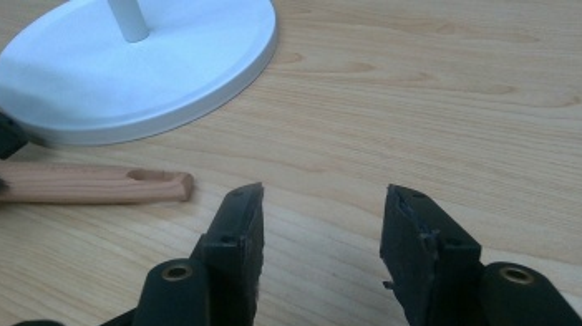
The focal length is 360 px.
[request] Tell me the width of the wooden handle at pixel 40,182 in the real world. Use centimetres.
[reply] ~1.8 centimetres
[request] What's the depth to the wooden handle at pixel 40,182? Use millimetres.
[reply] ~177 millimetres
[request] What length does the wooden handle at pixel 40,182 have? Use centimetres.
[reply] ~9.3 centimetres
